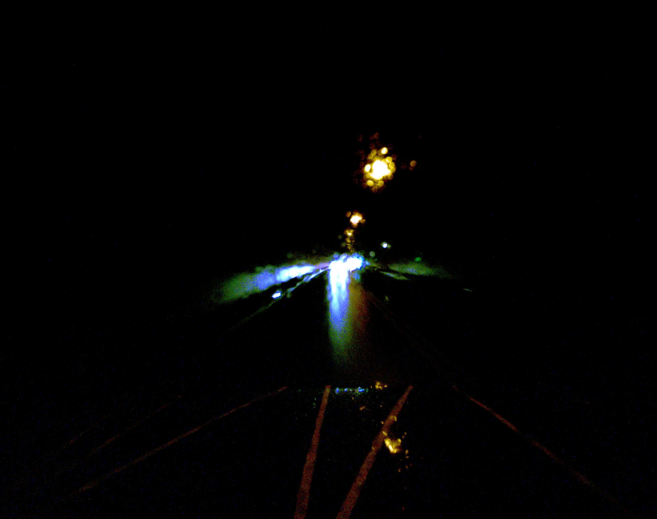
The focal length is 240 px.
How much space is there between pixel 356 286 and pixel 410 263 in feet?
27.9

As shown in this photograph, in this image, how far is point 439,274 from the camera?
1553 cm

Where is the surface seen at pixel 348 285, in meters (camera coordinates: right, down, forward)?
(1.30, 1.68, 15.53)

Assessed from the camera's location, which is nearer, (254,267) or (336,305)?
(336,305)

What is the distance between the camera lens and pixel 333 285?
15768 millimetres

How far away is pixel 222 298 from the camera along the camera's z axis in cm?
774

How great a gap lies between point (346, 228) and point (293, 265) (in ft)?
26.7

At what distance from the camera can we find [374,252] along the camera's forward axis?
48.7m

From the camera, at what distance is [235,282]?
9055 millimetres

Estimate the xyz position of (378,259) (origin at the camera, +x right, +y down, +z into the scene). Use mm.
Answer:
(8535, -26, 41541)

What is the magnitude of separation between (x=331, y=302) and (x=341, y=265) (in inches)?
1307

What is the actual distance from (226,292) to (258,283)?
3.45 meters

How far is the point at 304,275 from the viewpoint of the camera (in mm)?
24779

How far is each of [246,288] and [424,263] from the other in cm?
1347

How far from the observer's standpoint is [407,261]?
22867 mm

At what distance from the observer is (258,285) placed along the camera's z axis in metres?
11.5

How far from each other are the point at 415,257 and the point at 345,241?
84.4 feet

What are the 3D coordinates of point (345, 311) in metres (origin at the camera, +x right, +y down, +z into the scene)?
(0.55, 1.70, 8.00)

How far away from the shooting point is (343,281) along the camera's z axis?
18374mm
